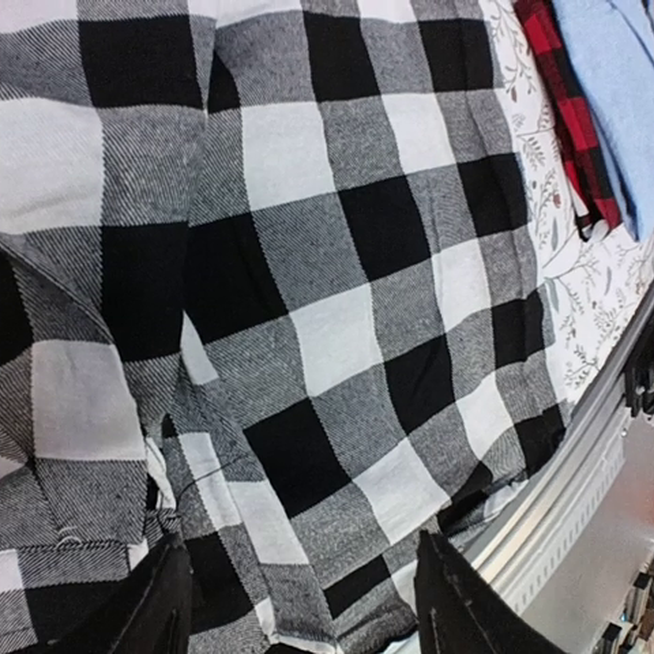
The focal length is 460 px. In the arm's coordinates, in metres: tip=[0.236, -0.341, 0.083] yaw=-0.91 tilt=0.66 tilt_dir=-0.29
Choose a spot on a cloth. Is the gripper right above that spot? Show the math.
Cloth: at (205, 289)
Spot straight below the gripper: (201, 464)
Gap right in the image: about 0.007 m
Gap up in the image: about 0.058 m
Image right, in the arm's axes = (cos(yaw), sin(yaw)) = (cos(-0.91), sin(-0.91)) = (0.614, -0.790)
Image up, in the arm's axes = (-sin(yaw), cos(yaw)) = (0.790, 0.614)
Move = gap right * image right + gap up * image up = 0.007 * (0.614, -0.790) + 0.058 * (0.790, 0.614) = (0.050, 0.030) m
Goal = tip + move = (0.236, -0.341) + (0.050, 0.030) = (0.286, -0.311) m
Distance to move = sqrt(0.050^2 + 0.030^2) = 0.058 m
Lined up (within 0.02 m)? 0.058 >= 0.02, so no
